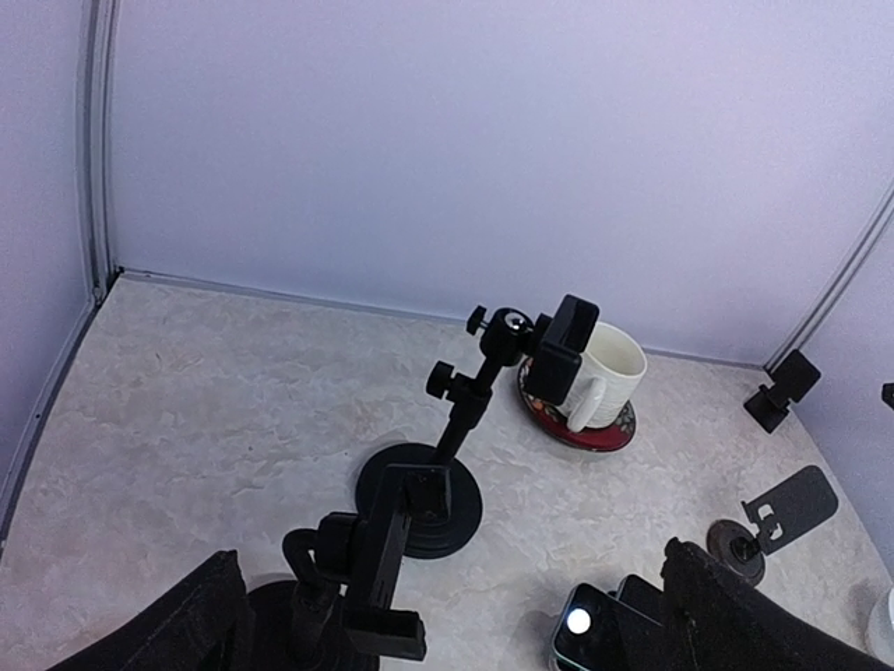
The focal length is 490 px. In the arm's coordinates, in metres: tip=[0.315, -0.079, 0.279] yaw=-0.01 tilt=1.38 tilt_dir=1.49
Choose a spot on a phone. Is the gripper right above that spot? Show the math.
Phone: pixel (601, 635)
Where the gripper would land: (398, 643)
Offset right in the picture ≈ 0.196 m
Offset up in the picture ≈ 0.066 m
Picture right, in the arm's axes = (cos(yaw), sin(yaw)) = (cos(-0.01), sin(-0.01)) = (1.000, -0.010)
Picture up, in the arm's axes = (-sin(yaw), cos(yaw)) = (0.010, 1.000)
Move = offset right × picture right + offset up × picture up = 0.196 × (1.000, -0.010) + 0.066 × (0.010, 1.000) = (0.197, 0.064) m
Target = tip + move = (0.315, -0.079) + (0.197, 0.064) = (0.512, -0.015) m
Length of the move = √(0.197² + 0.064²) = 0.207 m
Lined up (within 0.02 m)? 0.207 ≥ 0.02, so no
